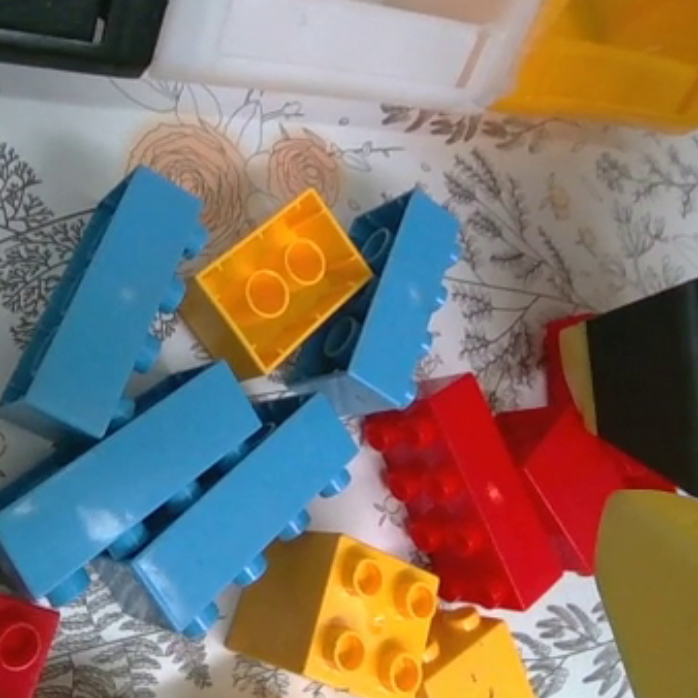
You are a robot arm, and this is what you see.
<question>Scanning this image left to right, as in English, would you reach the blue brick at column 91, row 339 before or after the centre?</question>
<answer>before</answer>
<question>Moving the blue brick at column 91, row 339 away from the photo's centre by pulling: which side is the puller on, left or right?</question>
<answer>left</answer>
